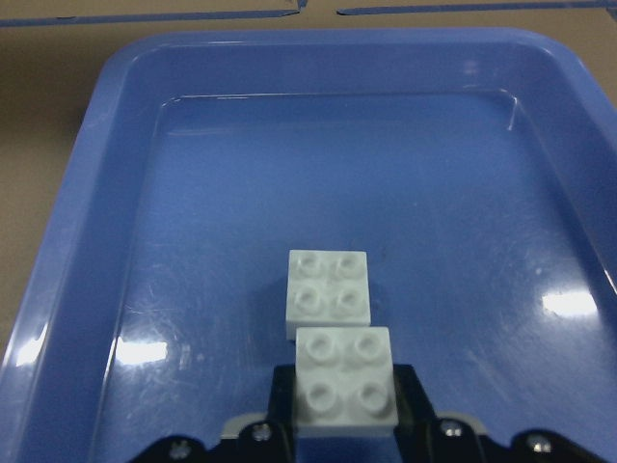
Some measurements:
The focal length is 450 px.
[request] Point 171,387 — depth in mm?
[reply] 173
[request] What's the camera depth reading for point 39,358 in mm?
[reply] 150
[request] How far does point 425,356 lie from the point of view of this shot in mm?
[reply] 182
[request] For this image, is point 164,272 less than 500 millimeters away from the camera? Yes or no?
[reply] yes
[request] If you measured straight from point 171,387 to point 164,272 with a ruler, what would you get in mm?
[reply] 52
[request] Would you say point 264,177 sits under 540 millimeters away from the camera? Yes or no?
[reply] yes
